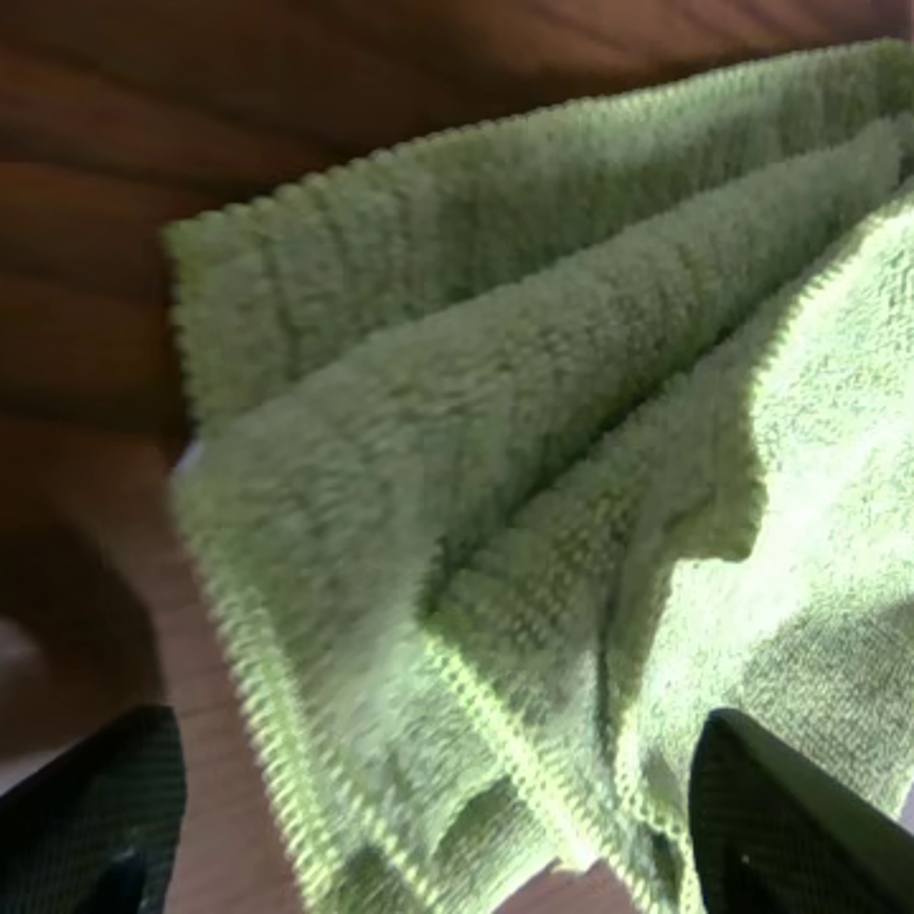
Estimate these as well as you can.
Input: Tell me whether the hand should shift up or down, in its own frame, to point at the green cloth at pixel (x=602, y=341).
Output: up
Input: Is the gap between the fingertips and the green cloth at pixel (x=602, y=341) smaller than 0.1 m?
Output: yep
